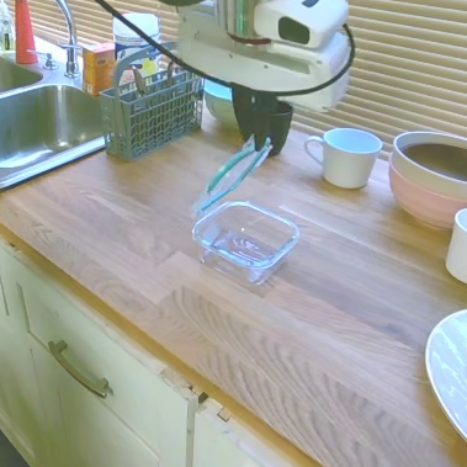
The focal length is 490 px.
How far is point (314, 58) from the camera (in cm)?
46.0
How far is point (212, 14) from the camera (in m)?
0.514
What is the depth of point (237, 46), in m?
0.522
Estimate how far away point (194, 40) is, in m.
0.554
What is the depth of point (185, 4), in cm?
40.4
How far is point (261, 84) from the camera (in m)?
0.530
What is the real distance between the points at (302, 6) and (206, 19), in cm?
11.5
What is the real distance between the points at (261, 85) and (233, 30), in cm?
8.2
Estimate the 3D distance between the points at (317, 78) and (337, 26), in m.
0.053
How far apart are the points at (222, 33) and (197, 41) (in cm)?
3.7
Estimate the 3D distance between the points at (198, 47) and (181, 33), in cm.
2.6
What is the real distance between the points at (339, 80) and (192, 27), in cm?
17.2
